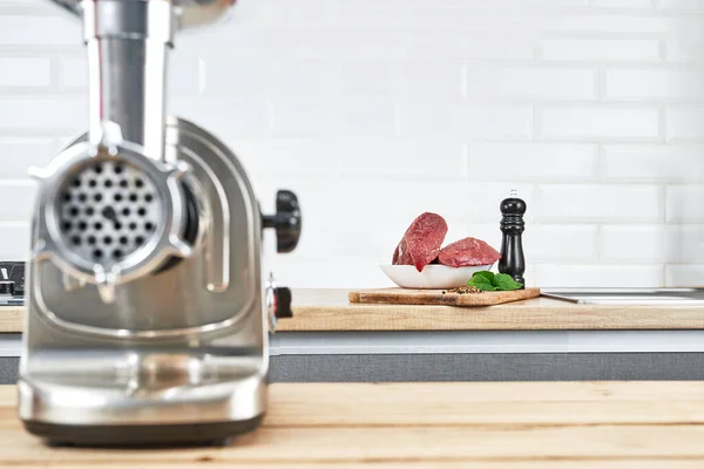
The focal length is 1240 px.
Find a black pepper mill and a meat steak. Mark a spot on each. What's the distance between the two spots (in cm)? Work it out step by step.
Black pepper mill: at (513, 238), depth ≈ 272.8 cm
Meat steak: at (421, 242), depth ≈ 260.6 cm
Offset in the image plane ≈ 20.8 cm
Depth offset = 272.8 - 260.6 = 12.2 cm
Total distance = √(offset in the image plane² + depth offset²) = √(20.8² + 12.2²) = 24.1 cm
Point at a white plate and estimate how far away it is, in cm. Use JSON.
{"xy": [431, 276], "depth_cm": 260.6}
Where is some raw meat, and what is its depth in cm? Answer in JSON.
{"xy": [468, 253], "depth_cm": 260.6}
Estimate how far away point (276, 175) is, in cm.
303.4
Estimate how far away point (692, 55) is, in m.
3.12
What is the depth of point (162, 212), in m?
1.42
